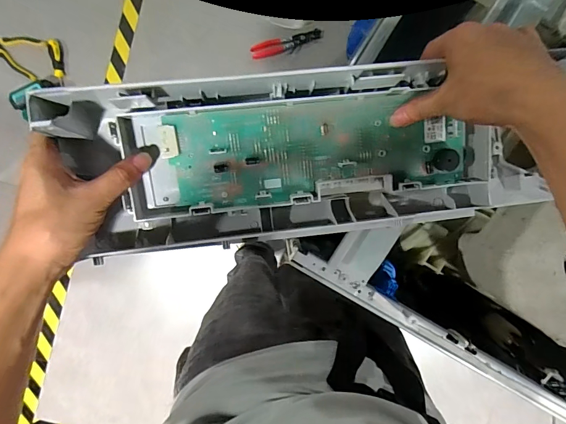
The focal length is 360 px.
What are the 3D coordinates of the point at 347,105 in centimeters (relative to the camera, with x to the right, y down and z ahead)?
(5.9, -9.7, 32.9)

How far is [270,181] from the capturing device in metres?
0.338

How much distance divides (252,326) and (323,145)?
262 millimetres

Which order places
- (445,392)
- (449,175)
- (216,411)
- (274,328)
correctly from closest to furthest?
1. (216,411)
2. (449,175)
3. (274,328)
4. (445,392)

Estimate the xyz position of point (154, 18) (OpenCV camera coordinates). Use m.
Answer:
(-0.386, -0.586, 1.115)

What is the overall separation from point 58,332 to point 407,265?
1.182m

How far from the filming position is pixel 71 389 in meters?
1.258

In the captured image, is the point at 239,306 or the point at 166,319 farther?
the point at 166,319

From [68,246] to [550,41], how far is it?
0.528m

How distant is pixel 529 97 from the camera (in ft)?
0.730

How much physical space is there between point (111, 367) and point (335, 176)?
4.108 feet

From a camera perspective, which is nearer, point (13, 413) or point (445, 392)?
point (13, 413)

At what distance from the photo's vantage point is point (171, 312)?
4.164 feet

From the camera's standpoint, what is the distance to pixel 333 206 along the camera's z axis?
1.209 ft

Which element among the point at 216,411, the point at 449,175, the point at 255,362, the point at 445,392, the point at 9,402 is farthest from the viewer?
the point at 445,392

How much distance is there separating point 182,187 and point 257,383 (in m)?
0.198

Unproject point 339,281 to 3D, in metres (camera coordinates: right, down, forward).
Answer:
(0.064, 0.078, 0.404)

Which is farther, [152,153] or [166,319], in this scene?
[166,319]

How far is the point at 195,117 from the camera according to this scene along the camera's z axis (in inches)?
12.45

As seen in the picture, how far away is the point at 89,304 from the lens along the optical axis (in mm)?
1219

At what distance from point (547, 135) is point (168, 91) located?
27.9 centimetres

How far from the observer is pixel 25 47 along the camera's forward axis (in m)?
1.085

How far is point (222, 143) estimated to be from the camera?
0.327 meters
